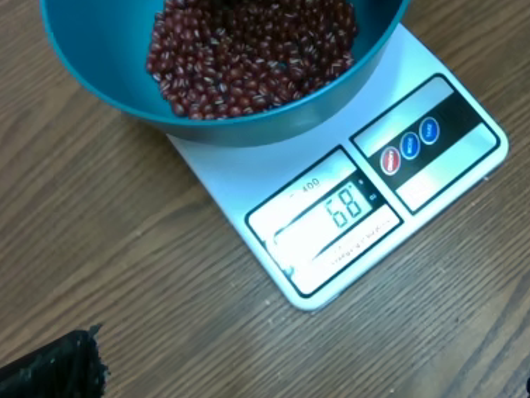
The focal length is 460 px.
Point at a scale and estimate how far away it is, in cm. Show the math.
Location: (436, 153)
Endpoints: (236, 230), (451, 73)
Apparent size = √((451 − 236)² + (230 − 73)²) = 266 px
Physical size ≈ 15.2 cm
Distance = focal length × physical size ÷ apparent size = 460 × 15.2 ÷ 266 = 26.3 cm
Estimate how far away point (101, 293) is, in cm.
25.9
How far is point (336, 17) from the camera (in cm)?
25.3
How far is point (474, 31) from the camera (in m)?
0.299
